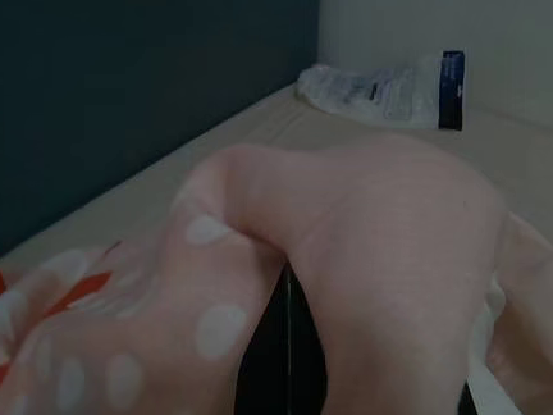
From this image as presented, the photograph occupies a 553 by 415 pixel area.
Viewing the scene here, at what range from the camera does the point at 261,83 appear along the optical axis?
0.934 metres

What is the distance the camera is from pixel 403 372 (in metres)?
0.065

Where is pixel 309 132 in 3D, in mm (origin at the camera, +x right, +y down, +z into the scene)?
(55, -127, 866)

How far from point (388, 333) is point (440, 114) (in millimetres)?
864

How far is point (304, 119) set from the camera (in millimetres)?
894

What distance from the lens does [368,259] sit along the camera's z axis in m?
0.078

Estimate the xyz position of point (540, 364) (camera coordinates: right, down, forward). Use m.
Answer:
(0.073, 0.043, 0.142)

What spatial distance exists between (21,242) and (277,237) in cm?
65.5

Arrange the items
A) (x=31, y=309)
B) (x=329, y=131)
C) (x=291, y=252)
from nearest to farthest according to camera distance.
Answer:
1. (x=291, y=252)
2. (x=31, y=309)
3. (x=329, y=131)

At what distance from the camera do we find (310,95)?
93.1 centimetres

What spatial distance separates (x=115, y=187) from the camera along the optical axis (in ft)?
2.450

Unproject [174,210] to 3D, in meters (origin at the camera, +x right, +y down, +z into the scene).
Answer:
(-0.026, 0.001, 0.131)

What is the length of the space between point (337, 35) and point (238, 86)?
0.242 metres

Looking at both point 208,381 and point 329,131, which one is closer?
point 208,381

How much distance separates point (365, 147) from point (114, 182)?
2.304 ft

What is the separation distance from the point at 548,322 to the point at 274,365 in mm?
102

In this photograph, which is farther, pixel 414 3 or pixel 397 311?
pixel 414 3

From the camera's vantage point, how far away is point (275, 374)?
71 millimetres

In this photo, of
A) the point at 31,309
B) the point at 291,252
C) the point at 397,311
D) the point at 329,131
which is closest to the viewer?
the point at 397,311

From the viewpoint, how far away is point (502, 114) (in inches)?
34.90

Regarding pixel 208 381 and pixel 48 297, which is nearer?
pixel 208 381

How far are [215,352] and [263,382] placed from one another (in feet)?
0.102

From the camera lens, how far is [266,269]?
0.357 ft
